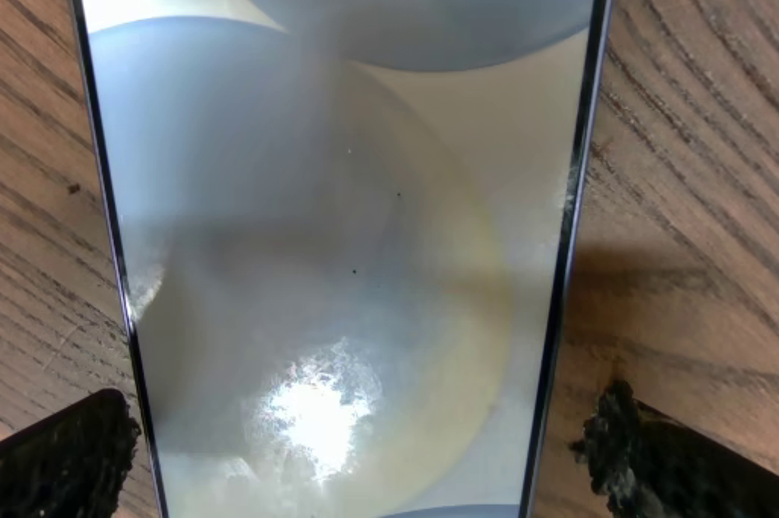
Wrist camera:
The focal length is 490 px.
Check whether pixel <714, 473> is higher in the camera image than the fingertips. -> no
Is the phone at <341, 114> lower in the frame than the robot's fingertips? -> no
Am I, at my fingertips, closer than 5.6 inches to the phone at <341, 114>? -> yes
